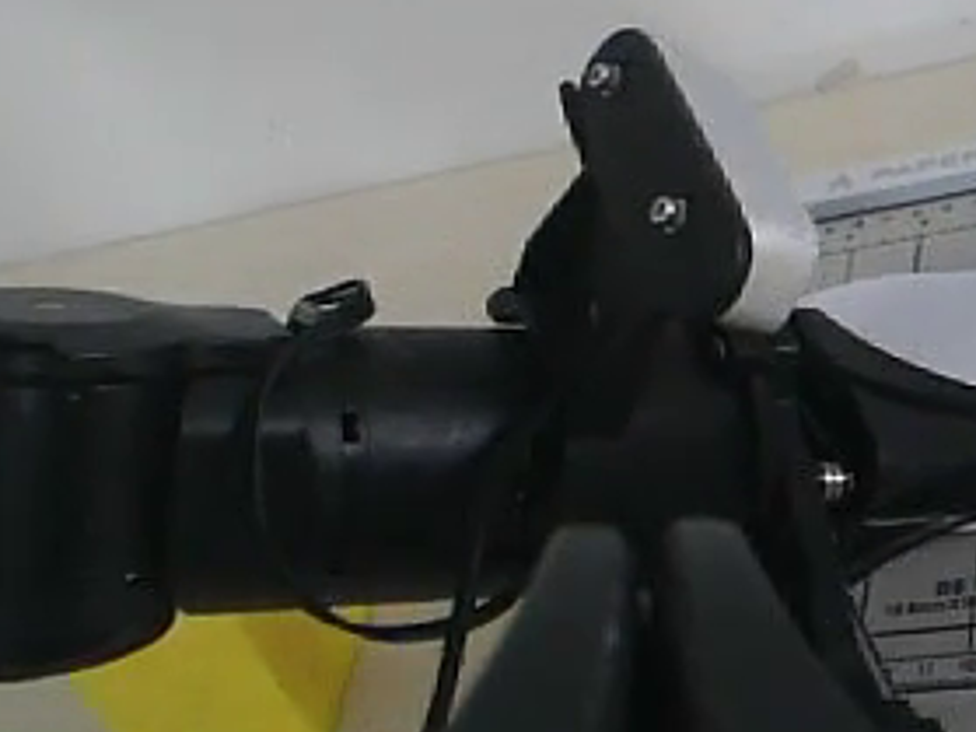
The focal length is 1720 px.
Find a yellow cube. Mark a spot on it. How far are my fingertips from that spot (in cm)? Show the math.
Where the fingertips would meet: pixel (644, 645), depth: about 12.0 cm
Yellow cube: pixel (232, 695), depth: about 49.6 cm
Ahead = object depth - fingertip depth = 49.6 - 12.0 = 37.6 cm
Right of the fingertips: about -12.0 cm
Down from the fingertips: about 11.4 cm
Total distance = sqrt(ahead^2 + right^2 + down^2) = sqrt(37.6^2 + (-12.0)^2 + 11.4^2) = 41.1 cm
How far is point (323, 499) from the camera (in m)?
0.334
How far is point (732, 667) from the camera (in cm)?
9.5
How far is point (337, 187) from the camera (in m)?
0.838
